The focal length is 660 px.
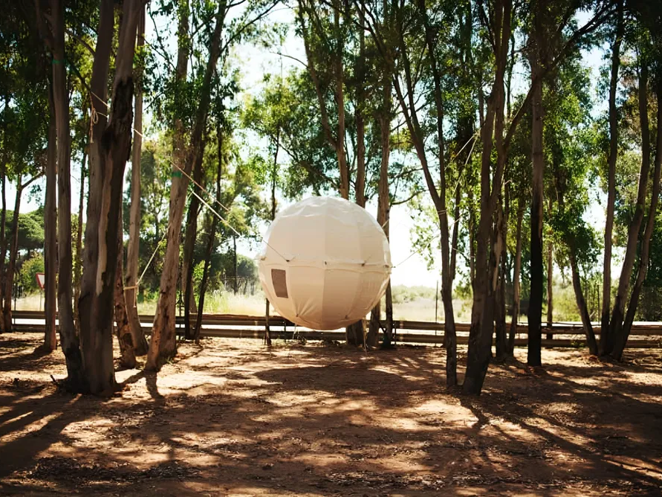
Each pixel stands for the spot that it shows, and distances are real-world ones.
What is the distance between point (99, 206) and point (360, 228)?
5.00 meters

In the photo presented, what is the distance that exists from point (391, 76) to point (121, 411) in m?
8.01

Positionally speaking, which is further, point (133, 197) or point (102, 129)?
point (133, 197)

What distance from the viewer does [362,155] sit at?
802 inches

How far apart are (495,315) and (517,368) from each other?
6.76ft

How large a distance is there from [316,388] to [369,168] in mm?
14578

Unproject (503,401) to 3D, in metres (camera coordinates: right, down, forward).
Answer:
(2.86, 2.53, 10.93)

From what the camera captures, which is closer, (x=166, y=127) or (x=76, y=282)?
(x=166, y=127)

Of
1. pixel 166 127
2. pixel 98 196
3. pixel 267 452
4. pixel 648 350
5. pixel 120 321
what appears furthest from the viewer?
pixel 648 350

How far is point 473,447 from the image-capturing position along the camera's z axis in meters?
7.74

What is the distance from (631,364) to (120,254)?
13101mm

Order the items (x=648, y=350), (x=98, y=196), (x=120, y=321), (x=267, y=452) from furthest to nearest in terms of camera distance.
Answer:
(x=648, y=350) > (x=120, y=321) > (x=98, y=196) > (x=267, y=452)

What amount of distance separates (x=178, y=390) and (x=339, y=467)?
219 inches

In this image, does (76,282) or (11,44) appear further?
(76,282)

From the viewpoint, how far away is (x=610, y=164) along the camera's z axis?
17.5 metres

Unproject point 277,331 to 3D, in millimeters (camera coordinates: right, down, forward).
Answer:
(-1932, 2988, 23666)

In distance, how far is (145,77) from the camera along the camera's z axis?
1584cm

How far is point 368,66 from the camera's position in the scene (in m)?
17.0

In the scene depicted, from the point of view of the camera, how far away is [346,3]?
13.6 meters

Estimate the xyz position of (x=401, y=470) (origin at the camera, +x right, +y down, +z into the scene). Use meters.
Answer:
(0.71, 2.25, 6.66)

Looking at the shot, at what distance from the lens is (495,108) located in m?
12.1

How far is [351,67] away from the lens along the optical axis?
1946 cm

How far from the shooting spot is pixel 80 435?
7910mm
